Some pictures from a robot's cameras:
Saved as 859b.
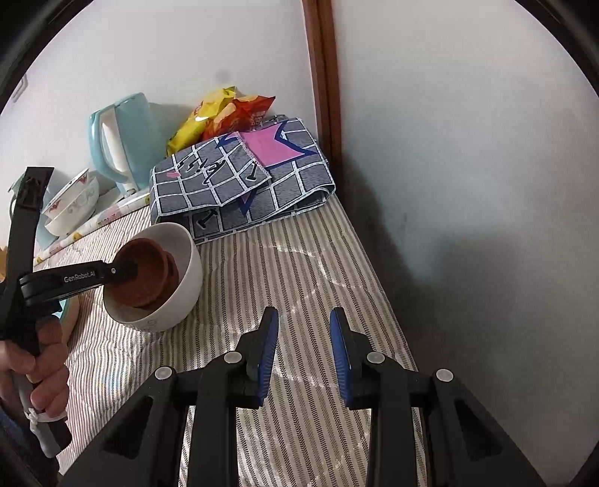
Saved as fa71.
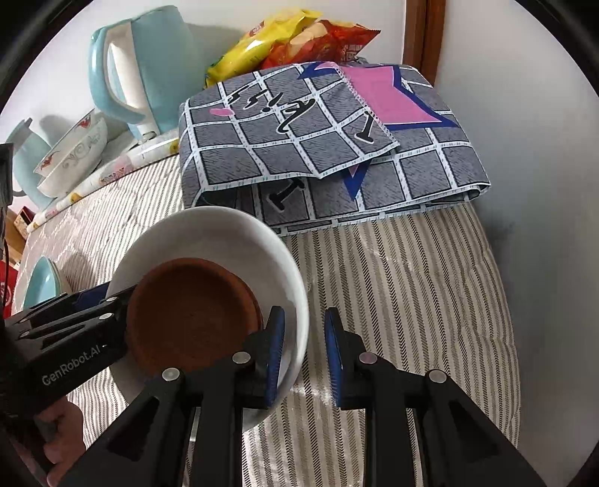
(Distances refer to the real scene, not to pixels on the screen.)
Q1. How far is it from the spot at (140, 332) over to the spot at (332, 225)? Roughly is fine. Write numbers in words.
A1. one hundred forty-nine millimetres

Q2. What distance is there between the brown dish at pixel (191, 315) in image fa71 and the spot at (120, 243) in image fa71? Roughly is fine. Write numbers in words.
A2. one hundred seventy millimetres

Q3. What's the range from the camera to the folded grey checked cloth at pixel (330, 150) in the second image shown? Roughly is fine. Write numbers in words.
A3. one hundred sixty-five millimetres

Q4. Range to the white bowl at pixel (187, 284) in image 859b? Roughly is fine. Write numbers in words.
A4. one hundred eighty-one millimetres

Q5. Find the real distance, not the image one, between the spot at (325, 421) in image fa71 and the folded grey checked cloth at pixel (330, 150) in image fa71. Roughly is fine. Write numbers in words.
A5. one hundred ninety-two millimetres

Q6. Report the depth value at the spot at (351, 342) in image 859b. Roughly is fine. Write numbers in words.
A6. eighty-eight millimetres

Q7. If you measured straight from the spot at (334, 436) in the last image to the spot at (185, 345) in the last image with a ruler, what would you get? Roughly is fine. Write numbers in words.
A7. one hundred six millimetres

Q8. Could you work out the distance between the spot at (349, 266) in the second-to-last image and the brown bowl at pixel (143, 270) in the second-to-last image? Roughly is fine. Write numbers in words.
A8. two hundred seventeen millimetres

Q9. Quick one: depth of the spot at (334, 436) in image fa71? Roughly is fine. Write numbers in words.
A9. one hundred twelve millimetres

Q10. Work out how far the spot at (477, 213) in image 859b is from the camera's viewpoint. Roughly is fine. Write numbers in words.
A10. one hundred ninety-three millimetres

